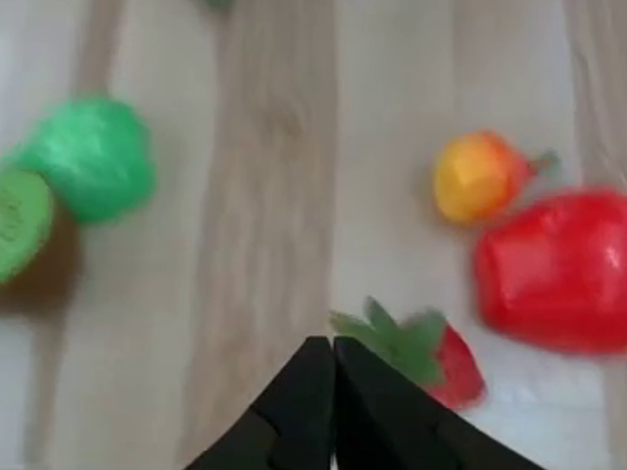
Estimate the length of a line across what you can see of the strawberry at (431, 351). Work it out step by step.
Actual span ≈ 4.5 cm
Edges: (366, 307), (485, 388)
Span in the image = √((485 − 366)² + (388 − 307)²) = 144 px
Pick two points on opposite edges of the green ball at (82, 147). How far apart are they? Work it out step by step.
Actual span ≈ 4.3 cm
Edges: (51, 117), (142, 203)
Span in the image = √((142 − 51)² + (203 − 117)²) = 125 px
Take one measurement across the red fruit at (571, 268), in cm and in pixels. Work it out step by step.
Actual span ≈ 4.9 cm
Edges: (571, 193), (571, 352)
Span in the image = 352 − 193 = 159 px
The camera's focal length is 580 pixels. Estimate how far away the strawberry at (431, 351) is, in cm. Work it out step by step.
Depth = focal length × actual span ÷ span in the image = 580 × 4.5 ÷ 144 = 18.1 cm
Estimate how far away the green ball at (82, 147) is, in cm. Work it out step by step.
Depth = focal length × actual span ÷ span in the image = 580 × 4.3 ÷ 125 = 20.0 cm
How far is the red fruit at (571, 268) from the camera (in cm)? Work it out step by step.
Depth = focal length × actual span ÷ span in the image = 580 × 4.9 ÷ 159 = 17.9 cm
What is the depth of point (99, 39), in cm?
23.7
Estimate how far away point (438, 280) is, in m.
0.19
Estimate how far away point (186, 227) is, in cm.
20.8
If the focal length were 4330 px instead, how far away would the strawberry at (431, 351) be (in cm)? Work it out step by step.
Depth = focal length × actual span ÷ span in the image = 4330 × 4.5 ÷ 144 = 135.3 cm
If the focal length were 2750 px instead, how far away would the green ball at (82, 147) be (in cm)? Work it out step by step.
Depth = focal length × actual span ÷ span in the image = 2750 × 4.3 ÷ 125 = 94.6 cm
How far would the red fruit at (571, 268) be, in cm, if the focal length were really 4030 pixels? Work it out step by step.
Depth = focal length × actual span ÷ span in the image = 4030 × 4.9 ÷ 159 = 124.2 cm
